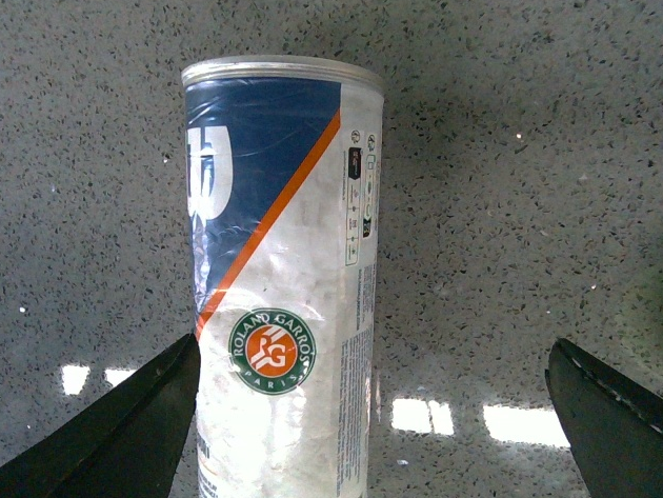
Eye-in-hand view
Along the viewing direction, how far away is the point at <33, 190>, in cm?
23.3
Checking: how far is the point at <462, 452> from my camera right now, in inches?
8.1
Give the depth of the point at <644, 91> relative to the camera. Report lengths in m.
0.168
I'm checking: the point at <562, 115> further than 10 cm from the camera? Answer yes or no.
Yes.
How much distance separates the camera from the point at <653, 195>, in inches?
6.8
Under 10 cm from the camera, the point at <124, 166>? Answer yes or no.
No.
